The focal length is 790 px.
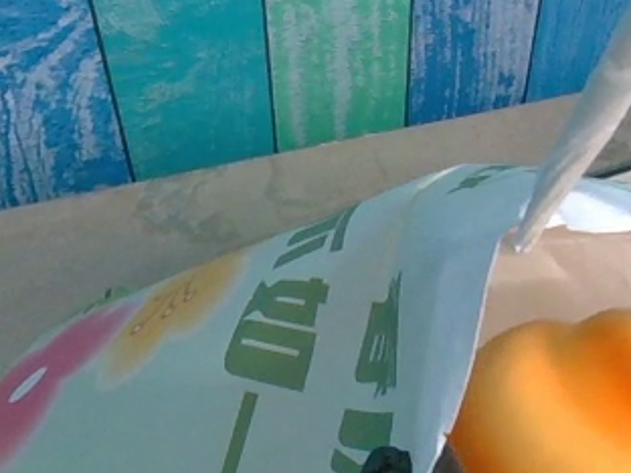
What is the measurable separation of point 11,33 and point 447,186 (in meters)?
0.38

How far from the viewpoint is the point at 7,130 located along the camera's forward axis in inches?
18.99

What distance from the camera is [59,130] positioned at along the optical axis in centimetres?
49.1

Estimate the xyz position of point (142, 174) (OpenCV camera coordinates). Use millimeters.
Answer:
(-111, -40, 529)

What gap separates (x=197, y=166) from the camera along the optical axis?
53.7cm

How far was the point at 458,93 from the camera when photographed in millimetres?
557

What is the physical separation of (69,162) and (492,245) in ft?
1.45

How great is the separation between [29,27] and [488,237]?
0.40m

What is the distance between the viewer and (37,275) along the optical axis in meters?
0.46

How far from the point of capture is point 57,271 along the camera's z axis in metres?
0.46

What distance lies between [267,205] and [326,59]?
102 millimetres

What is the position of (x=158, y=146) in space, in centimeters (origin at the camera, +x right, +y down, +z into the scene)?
(-9.9, -5.8, 51.8)

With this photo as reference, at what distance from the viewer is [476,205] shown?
0.12m

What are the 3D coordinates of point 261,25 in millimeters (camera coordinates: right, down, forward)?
(-32, -128, 481)

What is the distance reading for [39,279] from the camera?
0.46 m

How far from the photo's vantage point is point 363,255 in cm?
13.9
